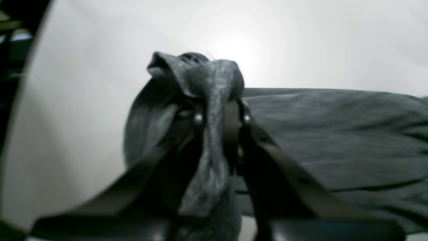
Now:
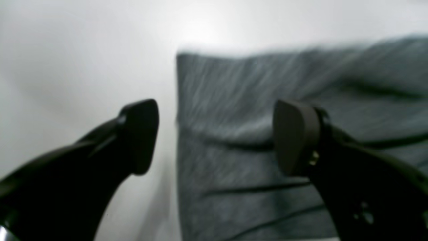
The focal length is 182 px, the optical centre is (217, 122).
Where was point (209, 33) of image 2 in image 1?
[268, 77]
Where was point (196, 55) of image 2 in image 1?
[257, 91]
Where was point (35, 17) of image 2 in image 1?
[149, 57]
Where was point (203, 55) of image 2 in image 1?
[263, 92]
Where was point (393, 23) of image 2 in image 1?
[413, 79]
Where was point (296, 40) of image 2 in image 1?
[333, 86]
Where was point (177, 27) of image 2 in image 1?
[245, 71]
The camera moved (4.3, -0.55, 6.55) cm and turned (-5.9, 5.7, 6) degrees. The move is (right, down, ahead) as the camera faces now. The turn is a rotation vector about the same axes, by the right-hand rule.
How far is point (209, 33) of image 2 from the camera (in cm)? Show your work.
Same point in image 1: (268, 77)
Lens distortion: small
Without the rotation = (268, 77) rotated by (5.9, -5.7, -6) degrees = (244, 53)
Disparity in x = 244 - 209 = 35 px
Pixels from centre = 244 - 217 = 27 px
Depth = (focal length * move right - pixels from centre * move ahead) / disparity = (182 * 4.3 - 27 * 6.55) / 35 = (782.6 - 176.85) / 35 = 605.75 / 35 = 17.3 cm
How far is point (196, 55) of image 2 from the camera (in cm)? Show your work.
Same point in image 1: (257, 91)
Lens distortion: small
Without the rotation = (257, 91) rotated by (5.9, -5.7, -6) degrees = (235, 69)
Disparity in x = 235 - 196 = 39 px
Pixels from centre = 235 - 217 = 18 px
Depth = (focal length * move right - pixels from centre * move ahead) / disparity = (182 * 4.3 - 18 * 6.55) / 39 = (782.6 - 117.9) / 39 = 664.7 / 39 = 17.0 cm
